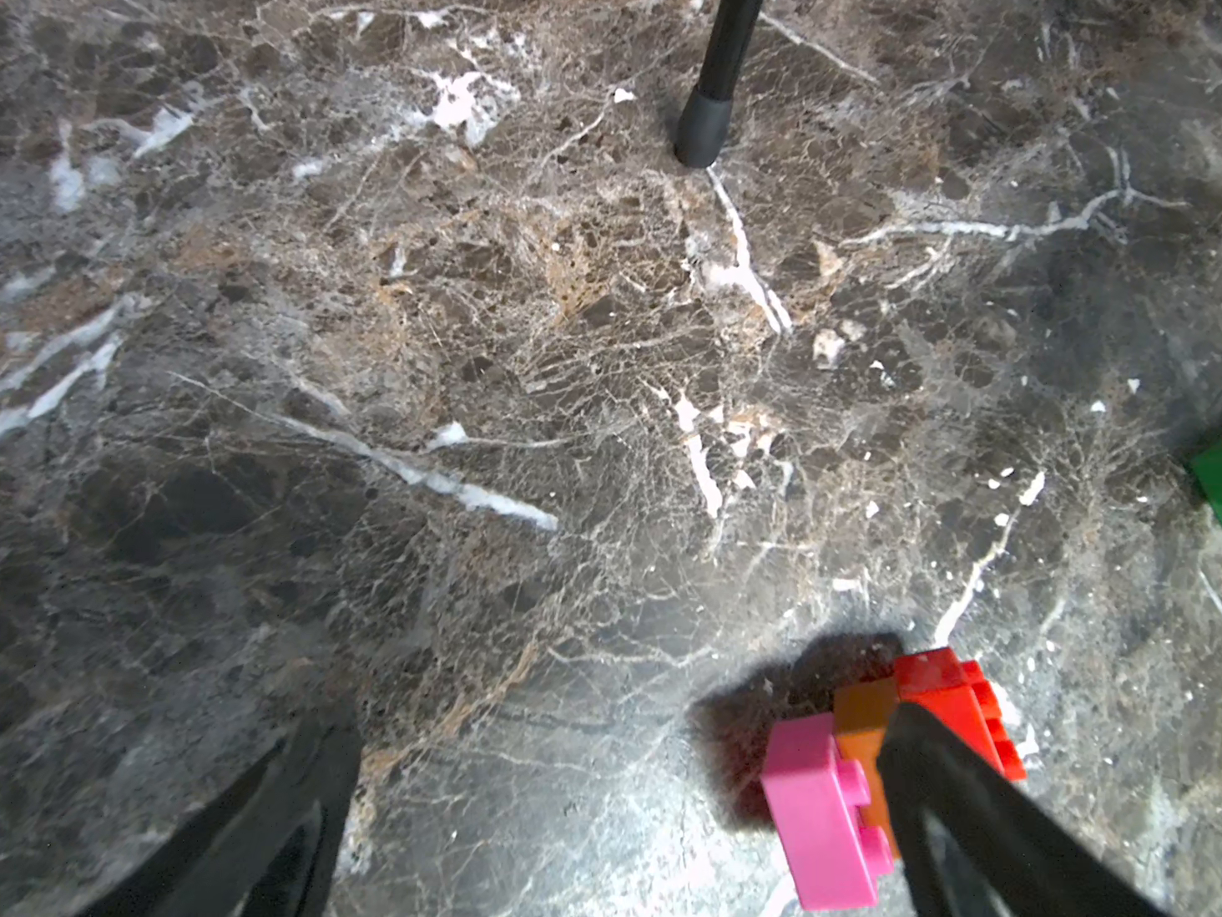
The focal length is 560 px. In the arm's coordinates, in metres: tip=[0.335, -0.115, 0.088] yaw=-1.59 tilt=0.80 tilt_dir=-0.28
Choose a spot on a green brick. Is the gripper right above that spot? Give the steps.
Green brick: pixel (1214, 468)
Where the gripper would land: (544, 673)
Error right in the picture ≈ 0.298 m
Error up in the picture ≈ 0.068 m
Picture right, in the arm's axes = (cos(yaw), sin(yaw)) = (cos(-1.59), sin(-1.59)) = (-0.019, -1.000)
Picture up, in the arm's axes = (-sin(yaw), cos(yaw)) = (1.000, -0.019)
Move = error right * picture right + error up * picture up = 0.298 * (-0.019, -1.000) + 0.068 * (1.000, -0.019) = (0.062, -0.299) m
Goal = tip + move = (0.335, -0.115) + (0.062, -0.299) = (0.397, -0.414) m
Distance to move = sqrt(0.062^2 + (-0.299)^2) = 0.305 m
Lined up (within 0.02 m)? 0.305 >= 0.02, so no
